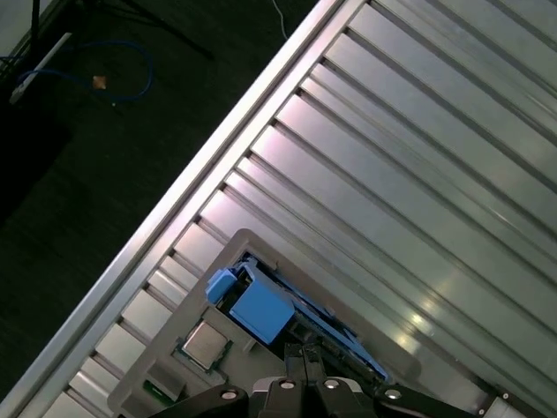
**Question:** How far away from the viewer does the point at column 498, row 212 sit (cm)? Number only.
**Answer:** 33.8

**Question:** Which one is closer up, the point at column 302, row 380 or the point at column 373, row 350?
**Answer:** point at column 302, row 380

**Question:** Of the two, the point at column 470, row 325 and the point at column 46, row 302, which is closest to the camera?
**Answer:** point at column 470, row 325

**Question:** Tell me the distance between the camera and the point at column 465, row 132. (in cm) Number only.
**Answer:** 34.1

